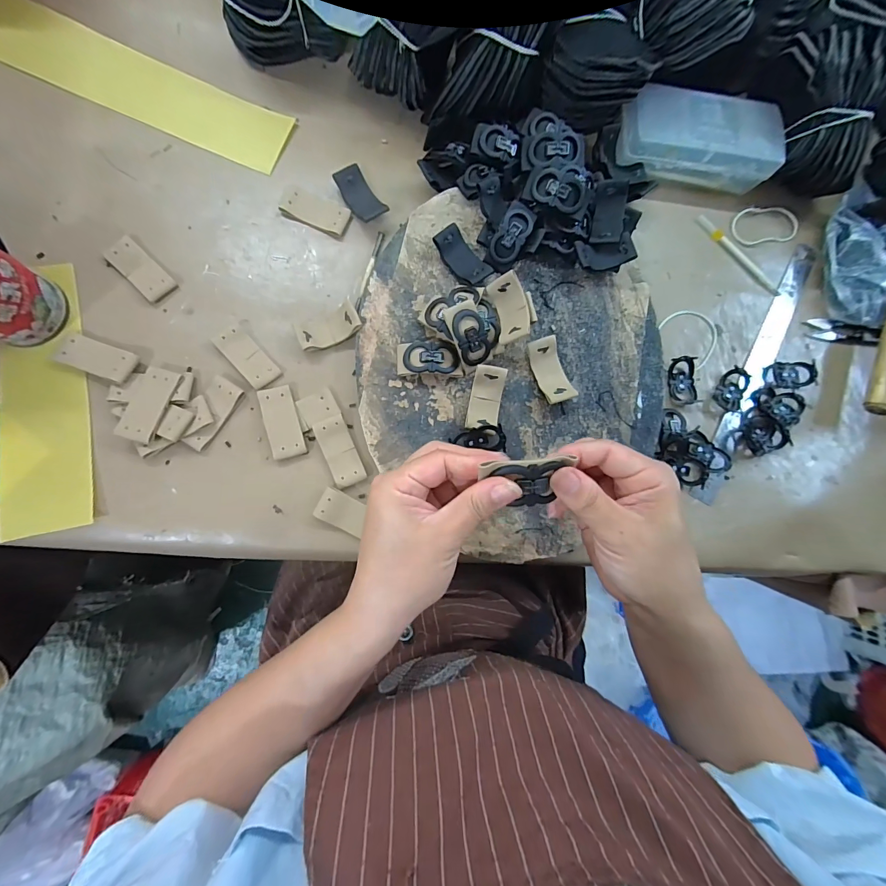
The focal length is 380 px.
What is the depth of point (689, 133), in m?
0.359
